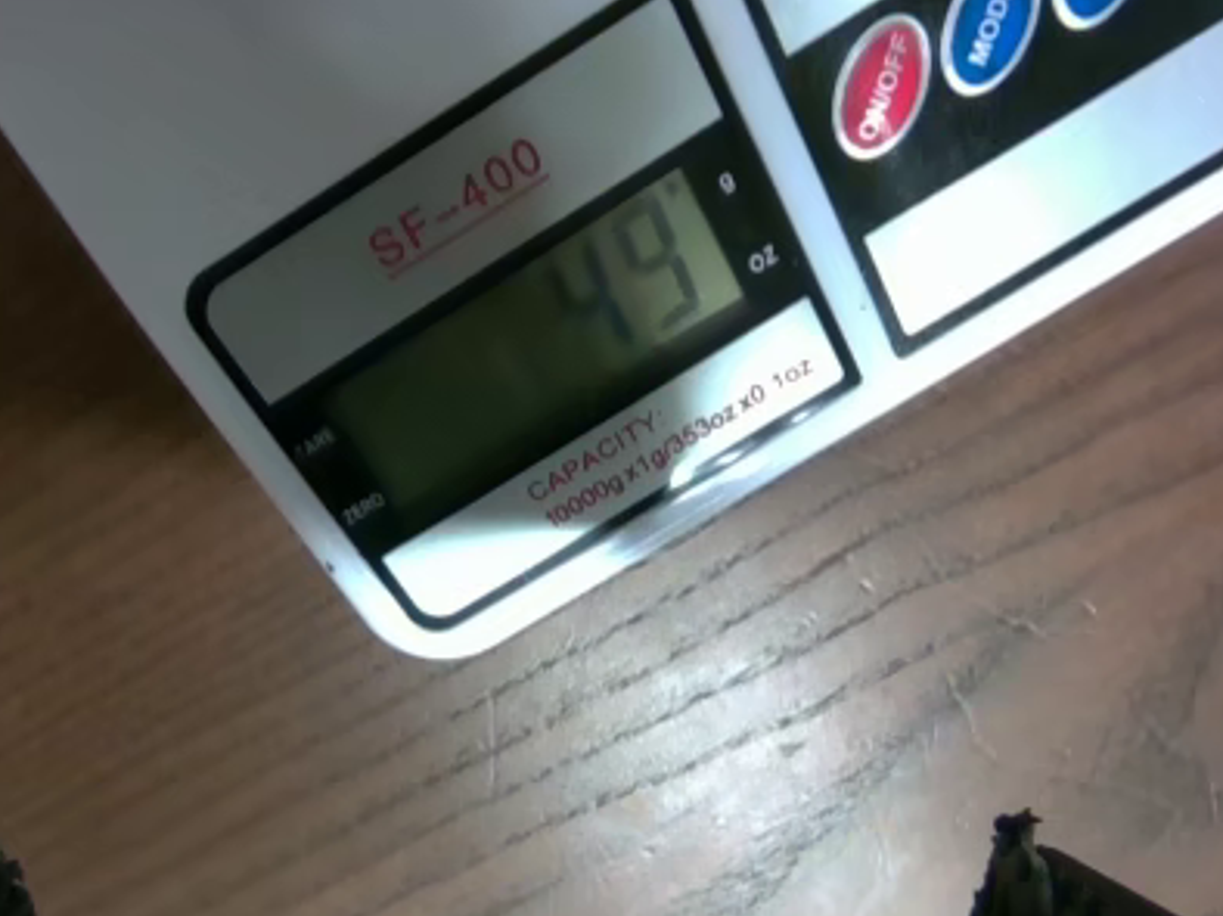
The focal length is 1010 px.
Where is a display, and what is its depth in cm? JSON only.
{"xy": [495, 380], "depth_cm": 12.8}
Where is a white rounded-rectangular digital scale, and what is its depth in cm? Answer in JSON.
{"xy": [544, 246], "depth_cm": 12.2}
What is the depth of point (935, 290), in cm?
13.0
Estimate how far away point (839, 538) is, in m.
0.157
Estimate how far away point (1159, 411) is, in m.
0.154
